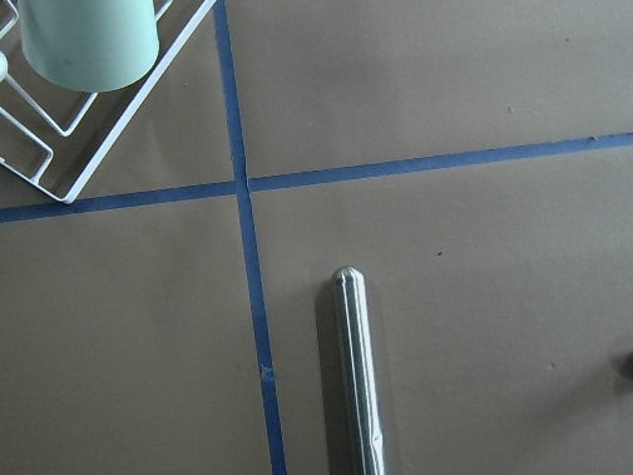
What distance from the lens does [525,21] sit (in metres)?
0.45

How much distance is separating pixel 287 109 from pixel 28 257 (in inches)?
8.26

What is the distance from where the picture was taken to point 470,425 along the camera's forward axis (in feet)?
1.36

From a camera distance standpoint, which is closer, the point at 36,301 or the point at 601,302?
the point at 36,301

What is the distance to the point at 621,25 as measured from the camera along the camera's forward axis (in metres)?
0.46

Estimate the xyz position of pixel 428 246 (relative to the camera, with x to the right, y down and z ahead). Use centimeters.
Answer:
(8.0, 0.6, 42.5)

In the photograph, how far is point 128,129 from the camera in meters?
0.41

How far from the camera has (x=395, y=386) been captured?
0.41 metres

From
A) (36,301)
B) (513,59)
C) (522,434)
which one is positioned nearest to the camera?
(36,301)

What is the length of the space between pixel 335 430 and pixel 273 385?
53 mm

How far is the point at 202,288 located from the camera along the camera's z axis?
40.5 centimetres

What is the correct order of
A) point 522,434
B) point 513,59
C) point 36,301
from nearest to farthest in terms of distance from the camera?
point 36,301 < point 522,434 < point 513,59

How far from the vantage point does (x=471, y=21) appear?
0.45 meters

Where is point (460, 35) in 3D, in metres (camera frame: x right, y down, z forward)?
(0.107, -0.150, 0.444)

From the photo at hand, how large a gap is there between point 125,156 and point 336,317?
18.7 cm

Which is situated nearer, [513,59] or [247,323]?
[247,323]

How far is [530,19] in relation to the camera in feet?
1.48

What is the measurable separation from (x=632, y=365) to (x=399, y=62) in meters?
0.28

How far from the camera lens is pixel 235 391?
1.312ft

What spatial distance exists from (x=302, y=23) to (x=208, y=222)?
16.2 centimetres

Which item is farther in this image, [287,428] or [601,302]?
[601,302]

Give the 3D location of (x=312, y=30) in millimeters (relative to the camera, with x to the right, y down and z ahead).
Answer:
(-3, -151, 433)

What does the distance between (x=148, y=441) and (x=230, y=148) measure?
21.2 centimetres
